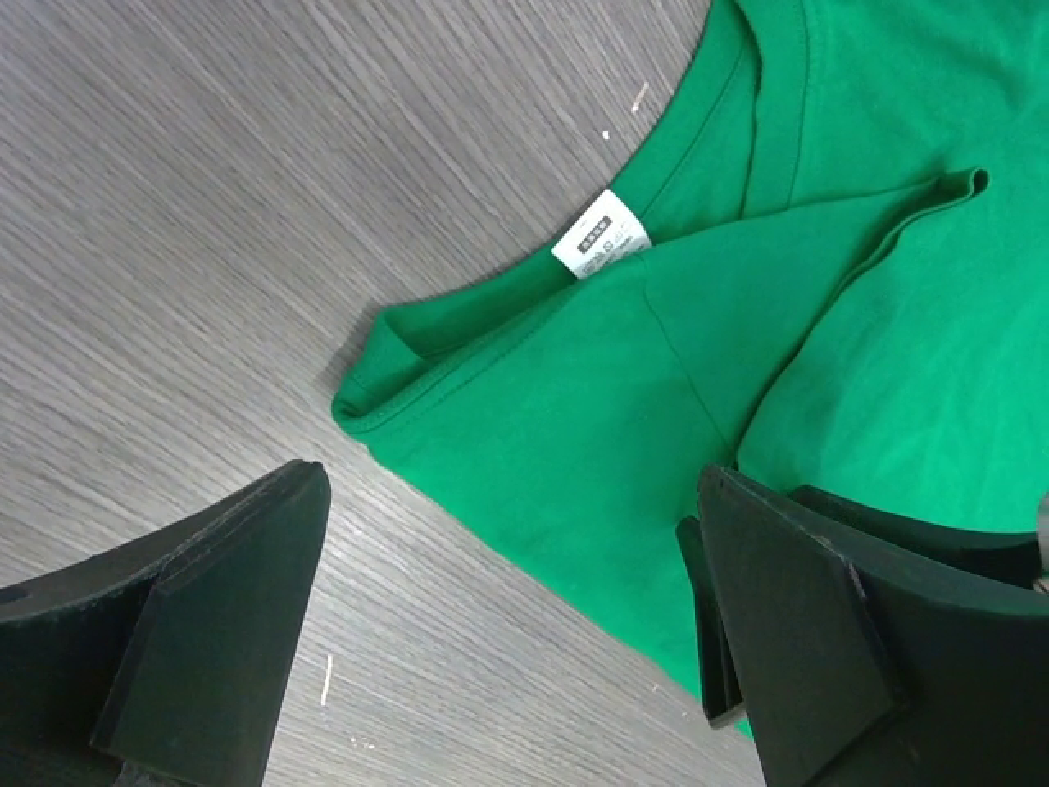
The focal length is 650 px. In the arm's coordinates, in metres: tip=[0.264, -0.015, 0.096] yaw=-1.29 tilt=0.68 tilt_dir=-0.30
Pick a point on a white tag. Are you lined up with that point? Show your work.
White tag: pixel (607, 233)
Spot straight below the gripper: (422, 387)
Gap right in the picture: about 0.070 m
Gap up in the picture: about 0.047 m
Picture right, in the arm's axes = (cos(yaw), sin(yaw)) = (cos(-1.29), sin(-1.29)) = (0.277, -0.961)
Picture up, in the arm's axes = (-sin(yaw), cos(yaw)) = (0.961, 0.277)
Move = gap right * picture right + gap up * picture up = 0.070 * (0.277, -0.961) + 0.047 * (0.961, 0.277) = (0.065, -0.054) m
Target = tip + move = (0.264, -0.015) + (0.065, -0.054) = (0.329, -0.069) m
Distance to move = sqrt(0.065^2 + (-0.054)^2) = 0.085 m
Lined up (within 0.02 m)? 0.085 >= 0.02, so no
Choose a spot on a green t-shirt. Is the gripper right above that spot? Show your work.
Green t-shirt: pixel (828, 320)
Spot straight below the gripper: (422, 387)
Gap right in the picture: about 0.180 m
Gap up in the picture: about 0.008 m
Picture right, in the arm's axes = (cos(yaw), sin(yaw)) = (cos(-1.29), sin(-1.29)) = (0.277, -0.961)
Picture up, in the arm's axes = (-sin(yaw), cos(yaw)) = (0.961, 0.277)
Move = gap right * picture right + gap up * picture up = 0.180 * (0.277, -0.961) + 0.008 * (0.961, 0.277) = (0.058, -0.171) m
Target = tip + move = (0.264, -0.015) + (0.058, -0.171) = (0.322, -0.186) m
Distance to move = sqrt(0.058^2 + (-0.171)^2) = 0.181 m
Lined up (within 0.02 m)? 0.181 >= 0.02, so no
